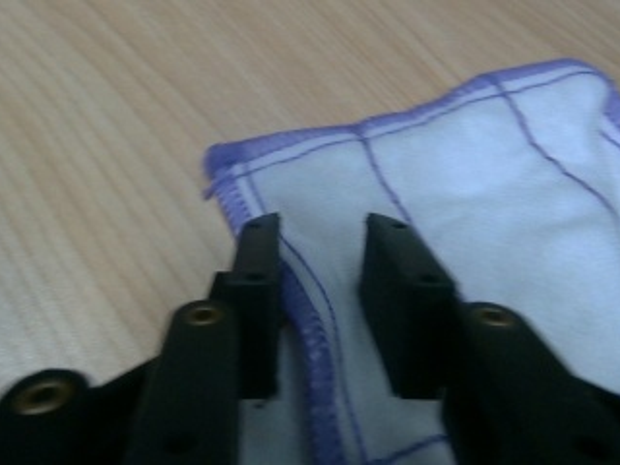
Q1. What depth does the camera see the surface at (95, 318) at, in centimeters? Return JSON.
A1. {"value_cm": 10.0}

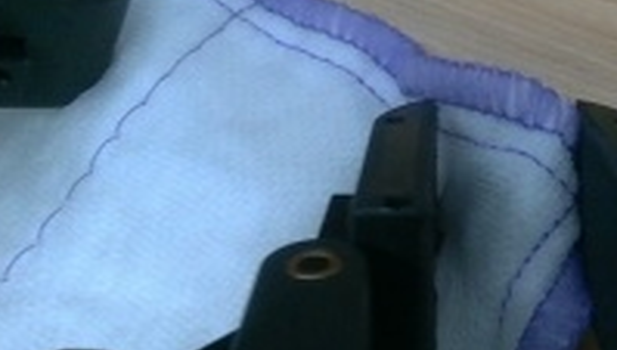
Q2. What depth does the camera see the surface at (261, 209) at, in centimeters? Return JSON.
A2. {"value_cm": 9.4}

